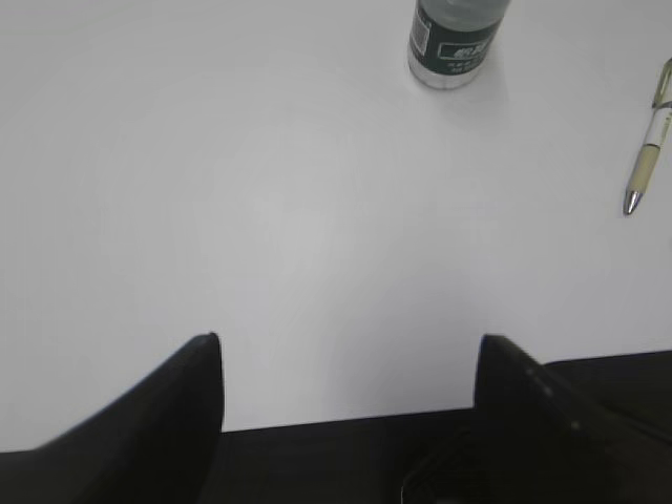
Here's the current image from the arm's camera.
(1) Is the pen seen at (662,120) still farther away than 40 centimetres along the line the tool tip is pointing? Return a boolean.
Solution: False
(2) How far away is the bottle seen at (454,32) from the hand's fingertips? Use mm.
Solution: 274 millimetres
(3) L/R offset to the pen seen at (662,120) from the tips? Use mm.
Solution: Right by 227 millimetres
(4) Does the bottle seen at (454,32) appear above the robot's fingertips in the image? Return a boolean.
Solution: True
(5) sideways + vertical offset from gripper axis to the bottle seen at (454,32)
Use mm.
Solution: Right by 70 millimetres, up by 77 millimetres
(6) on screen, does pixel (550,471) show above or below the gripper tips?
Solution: Below
